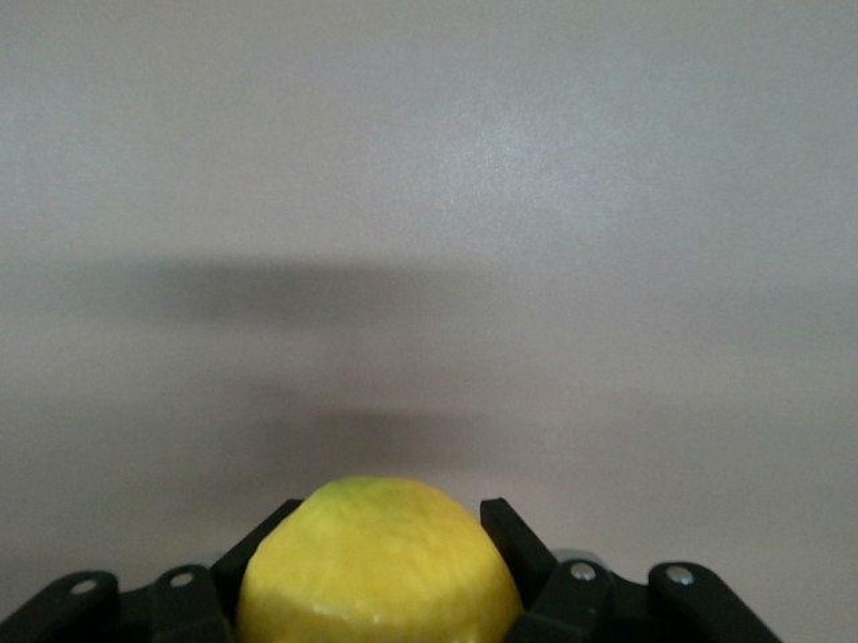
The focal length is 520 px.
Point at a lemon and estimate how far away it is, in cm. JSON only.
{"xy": [380, 559], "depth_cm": 9.7}
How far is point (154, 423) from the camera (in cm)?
26.0
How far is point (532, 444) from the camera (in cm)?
26.1
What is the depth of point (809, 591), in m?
0.273
